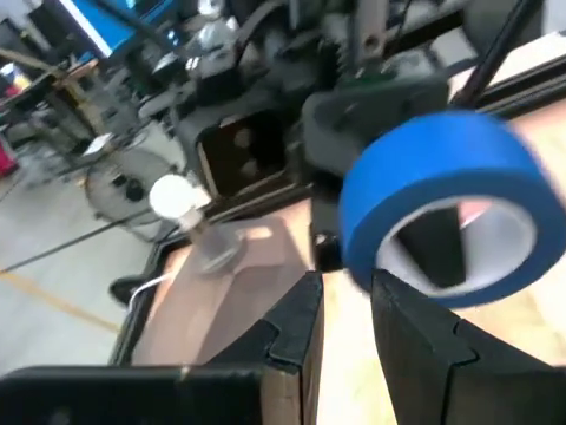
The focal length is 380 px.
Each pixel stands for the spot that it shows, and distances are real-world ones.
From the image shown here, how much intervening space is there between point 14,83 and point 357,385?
14.661 feet

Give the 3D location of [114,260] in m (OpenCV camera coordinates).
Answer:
(-1.128, 0.324, 2.646)

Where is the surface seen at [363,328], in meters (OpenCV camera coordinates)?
(0.084, 0.120, 0.389)

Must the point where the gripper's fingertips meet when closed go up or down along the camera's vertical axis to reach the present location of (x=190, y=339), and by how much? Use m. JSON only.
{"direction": "down", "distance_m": 0.133}

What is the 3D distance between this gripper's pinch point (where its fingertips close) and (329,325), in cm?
32.2

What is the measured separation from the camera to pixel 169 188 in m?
0.514

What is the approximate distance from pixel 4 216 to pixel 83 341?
3388 millimetres

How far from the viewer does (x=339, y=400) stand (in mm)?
349

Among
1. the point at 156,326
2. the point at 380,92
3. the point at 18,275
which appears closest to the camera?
the point at 380,92

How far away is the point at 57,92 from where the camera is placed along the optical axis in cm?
398.4

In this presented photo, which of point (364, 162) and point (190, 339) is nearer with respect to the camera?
point (364, 162)

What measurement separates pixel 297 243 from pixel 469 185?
0.453 meters

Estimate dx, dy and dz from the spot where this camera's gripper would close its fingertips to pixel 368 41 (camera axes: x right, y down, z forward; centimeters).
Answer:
(1.5, -8.5, 3.6)

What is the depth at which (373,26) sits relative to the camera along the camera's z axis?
13.8 centimetres

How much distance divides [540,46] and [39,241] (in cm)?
398.2

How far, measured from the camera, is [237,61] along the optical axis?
6.83 inches

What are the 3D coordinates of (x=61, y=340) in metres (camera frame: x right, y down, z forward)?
(-1.257, 0.731, 2.242)

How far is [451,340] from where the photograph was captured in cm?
6.4

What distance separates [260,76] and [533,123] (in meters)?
0.452

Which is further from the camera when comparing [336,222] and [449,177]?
[336,222]

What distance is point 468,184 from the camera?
85 mm

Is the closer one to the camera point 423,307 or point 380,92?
point 423,307

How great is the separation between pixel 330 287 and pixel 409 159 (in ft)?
1.223

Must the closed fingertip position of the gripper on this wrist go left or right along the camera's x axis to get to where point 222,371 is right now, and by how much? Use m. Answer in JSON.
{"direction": "left", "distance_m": 0.023}

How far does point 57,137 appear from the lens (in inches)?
162.81

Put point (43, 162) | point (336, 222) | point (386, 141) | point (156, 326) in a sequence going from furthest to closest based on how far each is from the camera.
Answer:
point (43, 162), point (156, 326), point (336, 222), point (386, 141)

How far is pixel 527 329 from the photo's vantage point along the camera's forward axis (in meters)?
0.309
